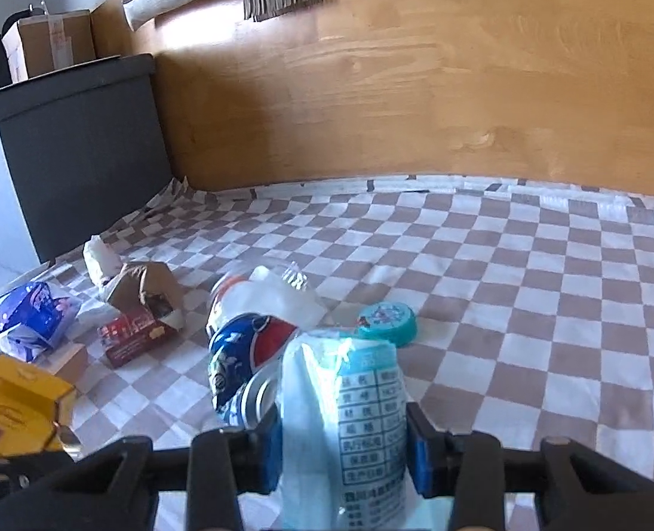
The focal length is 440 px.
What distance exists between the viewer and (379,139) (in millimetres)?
649

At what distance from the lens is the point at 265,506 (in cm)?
21.1

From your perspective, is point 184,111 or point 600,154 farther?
point 184,111

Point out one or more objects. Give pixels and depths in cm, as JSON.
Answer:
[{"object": "yellow pack", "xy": [11, 413], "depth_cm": 17.3}]

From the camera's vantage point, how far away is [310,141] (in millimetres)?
717

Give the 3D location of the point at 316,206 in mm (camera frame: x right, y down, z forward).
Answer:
(-17, -92, 696)

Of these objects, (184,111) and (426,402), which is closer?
(426,402)

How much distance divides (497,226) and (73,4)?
48.39 inches

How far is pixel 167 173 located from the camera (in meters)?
0.904

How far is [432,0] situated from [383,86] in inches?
5.82

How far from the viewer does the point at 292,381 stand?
11.7cm

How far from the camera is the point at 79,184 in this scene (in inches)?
28.97

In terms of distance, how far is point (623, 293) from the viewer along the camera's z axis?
339 millimetres

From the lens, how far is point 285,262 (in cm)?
53.4

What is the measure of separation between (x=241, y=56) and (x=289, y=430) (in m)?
0.740

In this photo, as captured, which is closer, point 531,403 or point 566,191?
point 531,403

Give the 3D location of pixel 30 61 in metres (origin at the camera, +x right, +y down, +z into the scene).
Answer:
(-0.690, -0.489, 0.784)

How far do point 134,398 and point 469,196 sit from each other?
47.8cm
